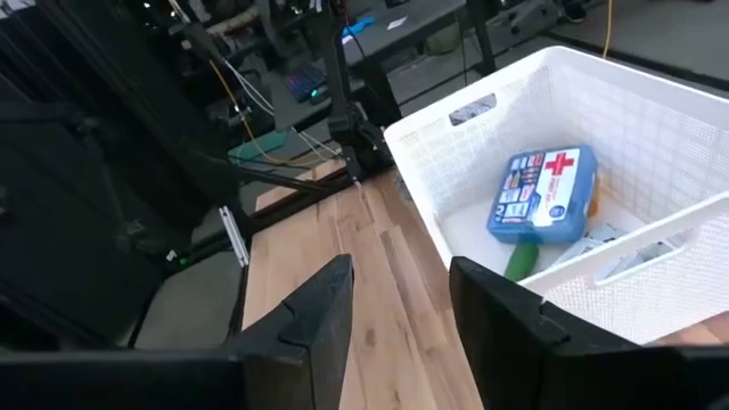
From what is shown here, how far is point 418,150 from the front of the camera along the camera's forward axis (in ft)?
1.983

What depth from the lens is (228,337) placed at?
70.5cm

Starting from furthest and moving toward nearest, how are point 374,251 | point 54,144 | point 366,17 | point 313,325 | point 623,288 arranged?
point 54,144
point 366,17
point 374,251
point 623,288
point 313,325

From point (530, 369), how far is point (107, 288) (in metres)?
2.864

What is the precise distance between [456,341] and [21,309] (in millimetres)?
2463

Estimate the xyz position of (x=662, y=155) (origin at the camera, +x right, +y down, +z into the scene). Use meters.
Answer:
(0.347, -0.061, 0.434)

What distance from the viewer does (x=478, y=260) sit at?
1.925ft

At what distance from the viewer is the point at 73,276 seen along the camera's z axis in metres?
2.165

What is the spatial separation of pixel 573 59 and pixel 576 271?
1.227 feet

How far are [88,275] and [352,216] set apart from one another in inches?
88.02

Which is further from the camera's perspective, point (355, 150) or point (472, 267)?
point (355, 150)

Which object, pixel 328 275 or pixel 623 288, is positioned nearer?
pixel 328 275

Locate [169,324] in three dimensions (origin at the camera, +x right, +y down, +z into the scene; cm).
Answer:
(-114.6, 66.8, 208.0)

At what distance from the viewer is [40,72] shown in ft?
6.906

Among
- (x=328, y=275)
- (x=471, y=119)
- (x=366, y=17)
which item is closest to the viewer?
(x=328, y=275)

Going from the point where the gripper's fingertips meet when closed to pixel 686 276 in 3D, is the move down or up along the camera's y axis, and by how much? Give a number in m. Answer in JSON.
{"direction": "down", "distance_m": 0.046}

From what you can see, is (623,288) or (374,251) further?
(374,251)

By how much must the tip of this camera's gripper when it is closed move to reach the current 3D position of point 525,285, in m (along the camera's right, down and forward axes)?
(0.111, 0.043, 0.179)

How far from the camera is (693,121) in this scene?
0.375 m

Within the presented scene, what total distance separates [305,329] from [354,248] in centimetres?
68.7

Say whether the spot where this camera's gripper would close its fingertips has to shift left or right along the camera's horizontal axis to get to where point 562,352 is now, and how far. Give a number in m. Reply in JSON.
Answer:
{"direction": "right", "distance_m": 0.019}

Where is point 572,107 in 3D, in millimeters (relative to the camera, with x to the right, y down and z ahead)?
(314, -154, 570)

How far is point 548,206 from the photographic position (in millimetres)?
523

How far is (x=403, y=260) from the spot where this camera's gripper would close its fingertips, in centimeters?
56.8

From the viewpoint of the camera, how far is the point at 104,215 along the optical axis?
7.880ft

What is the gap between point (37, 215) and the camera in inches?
81.99

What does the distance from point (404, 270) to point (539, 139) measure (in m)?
0.322
